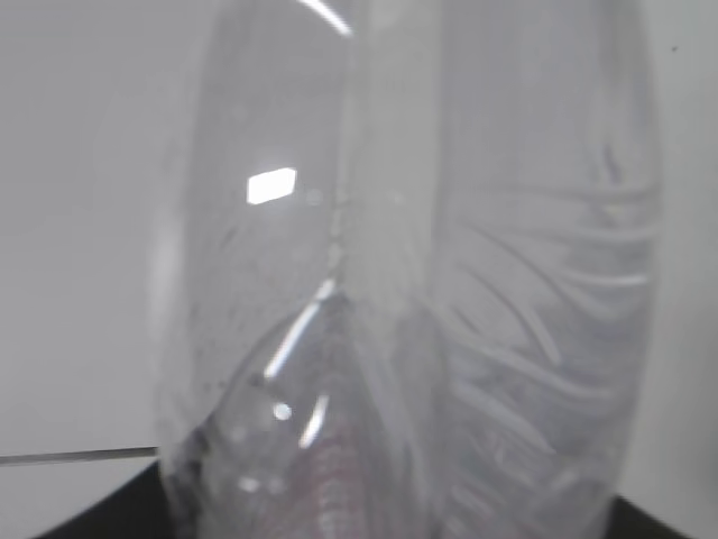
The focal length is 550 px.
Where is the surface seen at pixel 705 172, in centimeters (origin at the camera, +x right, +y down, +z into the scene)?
(14.4, -3.3, 23.2)

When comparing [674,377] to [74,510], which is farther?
[74,510]

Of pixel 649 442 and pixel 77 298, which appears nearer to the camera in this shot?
pixel 649 442

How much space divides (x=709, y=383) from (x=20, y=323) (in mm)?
400

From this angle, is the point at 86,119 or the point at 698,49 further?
the point at 86,119

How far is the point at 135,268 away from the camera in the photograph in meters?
0.391

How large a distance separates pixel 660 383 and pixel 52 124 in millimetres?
408

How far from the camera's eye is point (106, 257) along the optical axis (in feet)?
1.272

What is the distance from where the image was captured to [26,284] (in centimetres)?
37.8

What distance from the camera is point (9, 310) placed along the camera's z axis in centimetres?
37.5

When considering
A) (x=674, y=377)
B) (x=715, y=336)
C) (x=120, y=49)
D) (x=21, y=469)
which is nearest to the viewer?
(x=715, y=336)

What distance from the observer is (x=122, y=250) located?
1.280ft

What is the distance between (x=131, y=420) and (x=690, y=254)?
13.79 inches

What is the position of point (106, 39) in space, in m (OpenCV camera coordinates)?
(-0.182, -0.152, 0.401)

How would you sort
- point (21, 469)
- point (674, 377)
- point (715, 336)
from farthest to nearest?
point (21, 469) → point (674, 377) → point (715, 336)

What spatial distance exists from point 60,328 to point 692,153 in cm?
38.5

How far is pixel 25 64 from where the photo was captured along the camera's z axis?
39.1 centimetres

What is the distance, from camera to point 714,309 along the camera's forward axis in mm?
229

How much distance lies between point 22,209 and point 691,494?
42.3cm

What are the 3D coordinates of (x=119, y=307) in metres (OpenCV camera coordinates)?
(-0.166, 0.039, 0.386)

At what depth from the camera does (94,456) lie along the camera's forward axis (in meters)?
0.378

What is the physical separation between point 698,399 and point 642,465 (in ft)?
0.188

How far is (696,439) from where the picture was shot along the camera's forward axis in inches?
9.46
